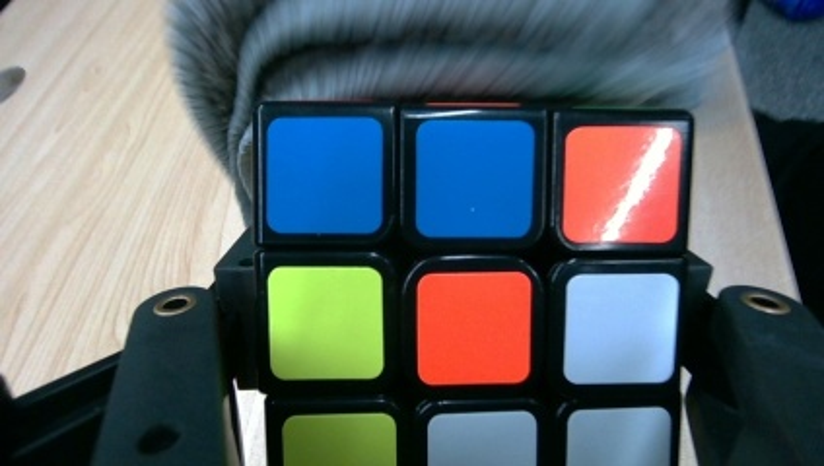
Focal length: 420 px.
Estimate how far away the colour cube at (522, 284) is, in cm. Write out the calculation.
Real size ≈ 7.1 cm
Endpoints: (259, 284), (681, 284)
Apparent size = 681 - 259 = 422 px
Depth = focal length · real size / apparent size = 420 · 7.1 / 422 = 7.1 cm
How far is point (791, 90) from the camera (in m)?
0.93
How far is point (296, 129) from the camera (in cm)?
7.0
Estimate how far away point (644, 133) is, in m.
0.07
